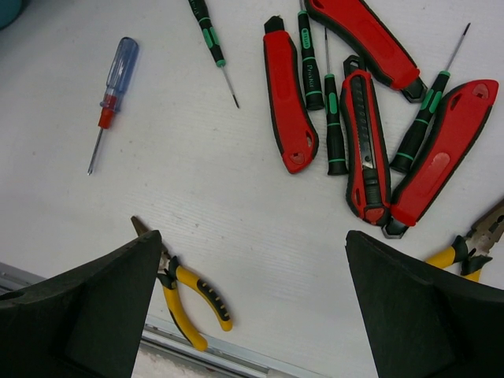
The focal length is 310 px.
[request] If a scanner swept across the photo starting from its right edge, which would it reach first, the thin screwdriver located at (210, 33) or the handle located at (336, 159)?
(A) the handle
(B) the thin screwdriver
[reply] A
[request] If the camera were centred on the handle located at (336, 159) and should pan to centre the thin screwdriver located at (210, 33), which pan direction would be an error, right or left?
(A) left
(B) right
[reply] B
[request] If detections are sorted by top-left-origin y in descending order, which comes first, the handle located at (336, 159) or the blue-handled screwdriver located at (124, 59)?
(A) the blue-handled screwdriver
(B) the handle
[reply] B
